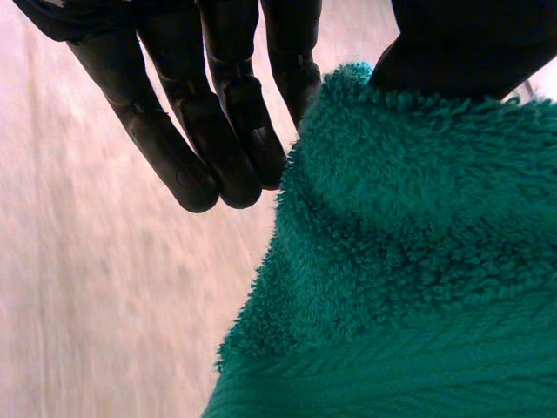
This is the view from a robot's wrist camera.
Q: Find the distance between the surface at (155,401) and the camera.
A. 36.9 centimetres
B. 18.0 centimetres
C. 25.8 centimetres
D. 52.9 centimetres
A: D
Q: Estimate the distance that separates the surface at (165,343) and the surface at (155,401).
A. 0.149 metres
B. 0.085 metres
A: B
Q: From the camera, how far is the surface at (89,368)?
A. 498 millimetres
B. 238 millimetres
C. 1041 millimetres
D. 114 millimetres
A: A
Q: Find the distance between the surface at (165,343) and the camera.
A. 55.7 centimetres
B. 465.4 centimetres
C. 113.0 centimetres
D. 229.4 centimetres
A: A
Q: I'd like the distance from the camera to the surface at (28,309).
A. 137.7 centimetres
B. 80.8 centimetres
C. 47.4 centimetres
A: C
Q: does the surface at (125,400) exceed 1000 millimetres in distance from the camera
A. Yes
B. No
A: B
